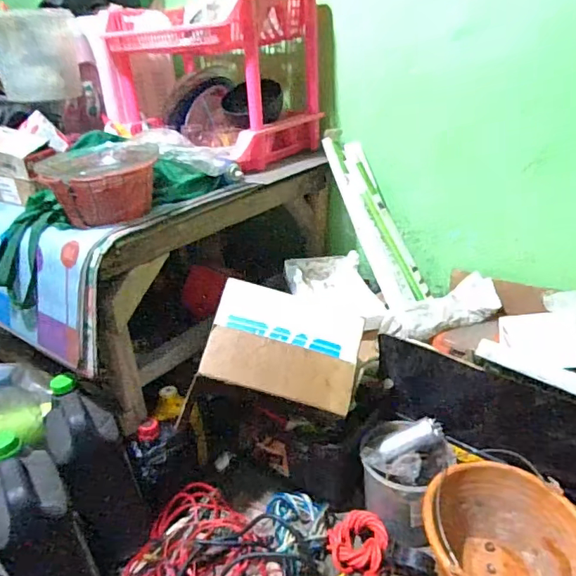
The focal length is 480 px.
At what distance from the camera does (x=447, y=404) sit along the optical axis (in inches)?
35.86

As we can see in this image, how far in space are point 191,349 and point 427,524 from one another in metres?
0.59

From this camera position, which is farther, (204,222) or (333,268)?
(333,268)

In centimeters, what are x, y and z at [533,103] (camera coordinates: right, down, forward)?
(50.8, -38.1, 100.6)

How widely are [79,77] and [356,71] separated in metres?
0.68

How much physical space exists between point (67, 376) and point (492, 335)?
2.874 ft

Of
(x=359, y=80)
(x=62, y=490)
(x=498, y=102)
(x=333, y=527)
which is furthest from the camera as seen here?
(x=359, y=80)

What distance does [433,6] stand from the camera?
1035mm

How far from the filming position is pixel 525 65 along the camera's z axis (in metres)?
0.99

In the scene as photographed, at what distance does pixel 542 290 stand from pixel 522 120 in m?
0.36

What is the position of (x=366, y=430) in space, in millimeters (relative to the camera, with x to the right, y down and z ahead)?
(158, 289, 972)

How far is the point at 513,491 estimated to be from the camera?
0.88 meters

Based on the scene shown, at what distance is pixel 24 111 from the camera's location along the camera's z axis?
1.04 metres

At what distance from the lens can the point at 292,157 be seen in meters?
1.19

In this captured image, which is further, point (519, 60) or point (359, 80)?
point (359, 80)

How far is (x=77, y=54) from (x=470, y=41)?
0.91 meters

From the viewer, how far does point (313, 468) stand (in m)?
0.98

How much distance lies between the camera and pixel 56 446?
2.608 ft

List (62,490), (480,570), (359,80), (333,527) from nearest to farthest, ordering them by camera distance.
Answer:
(62,490) → (480,570) → (333,527) → (359,80)

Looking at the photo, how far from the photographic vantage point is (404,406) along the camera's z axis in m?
0.95

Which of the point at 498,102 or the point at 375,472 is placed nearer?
the point at 375,472

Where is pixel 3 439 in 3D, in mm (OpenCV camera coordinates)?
(-474, 253, 783)

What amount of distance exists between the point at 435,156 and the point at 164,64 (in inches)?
30.32
